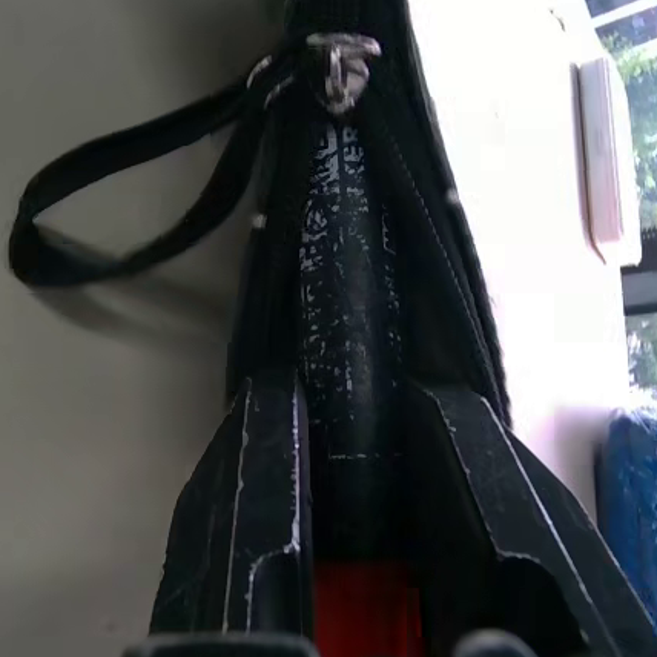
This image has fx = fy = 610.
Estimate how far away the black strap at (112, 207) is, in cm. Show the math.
Real size ~ 4.9 cm
Edge pixels: (10, 255), (260, 139)
Size in the image = sqrt((260 - 10)**2 + (255 - 139)**2) = 276 px
Depth = focal length * real size / size in the image = 610 * 4.9 / 276 = 10.8 cm
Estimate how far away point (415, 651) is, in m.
0.08
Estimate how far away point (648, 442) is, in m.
0.34
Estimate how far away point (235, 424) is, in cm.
7.7
